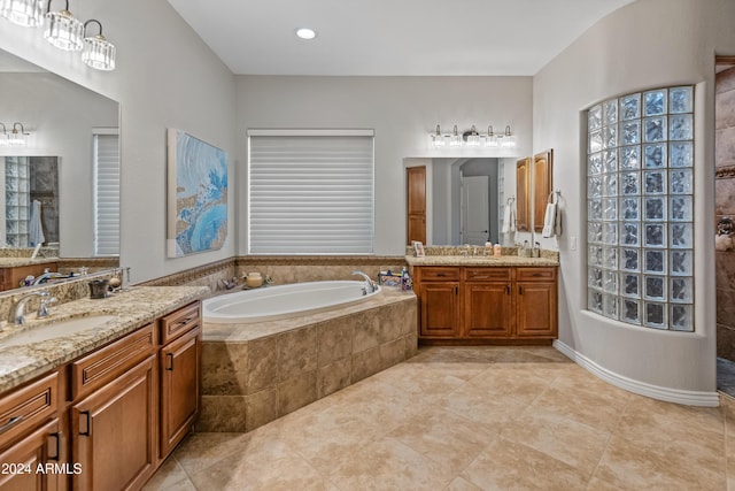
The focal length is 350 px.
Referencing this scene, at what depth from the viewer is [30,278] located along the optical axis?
1.65 meters

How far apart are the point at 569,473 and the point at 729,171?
327 cm

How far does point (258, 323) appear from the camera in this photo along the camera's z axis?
246 cm

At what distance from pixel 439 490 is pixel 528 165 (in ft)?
11.4

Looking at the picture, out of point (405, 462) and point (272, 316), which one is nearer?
point (405, 462)

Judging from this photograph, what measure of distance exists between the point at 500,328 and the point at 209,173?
128 inches

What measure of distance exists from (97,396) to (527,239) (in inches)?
157

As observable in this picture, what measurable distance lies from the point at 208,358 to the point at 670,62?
3.71 m

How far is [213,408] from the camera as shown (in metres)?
2.15

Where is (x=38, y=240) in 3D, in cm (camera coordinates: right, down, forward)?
(-159, -2, 170)

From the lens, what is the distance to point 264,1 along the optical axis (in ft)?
8.71

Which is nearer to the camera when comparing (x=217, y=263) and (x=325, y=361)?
(x=325, y=361)

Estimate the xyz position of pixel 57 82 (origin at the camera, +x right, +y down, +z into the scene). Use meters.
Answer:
(-1.55, -0.82, 1.76)

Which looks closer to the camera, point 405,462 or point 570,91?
point 405,462

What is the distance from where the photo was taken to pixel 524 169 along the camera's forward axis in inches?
159

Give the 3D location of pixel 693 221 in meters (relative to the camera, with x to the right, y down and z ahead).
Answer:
(2.29, -0.17, 2.47)

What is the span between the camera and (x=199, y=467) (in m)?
1.85

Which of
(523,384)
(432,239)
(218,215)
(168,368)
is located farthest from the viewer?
(432,239)

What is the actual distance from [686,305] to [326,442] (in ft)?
8.76

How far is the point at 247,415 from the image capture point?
217cm

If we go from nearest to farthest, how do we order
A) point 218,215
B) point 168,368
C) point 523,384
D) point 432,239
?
point 168,368 < point 523,384 < point 218,215 < point 432,239

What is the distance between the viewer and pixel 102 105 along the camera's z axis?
204cm

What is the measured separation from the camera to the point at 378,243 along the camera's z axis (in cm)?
411
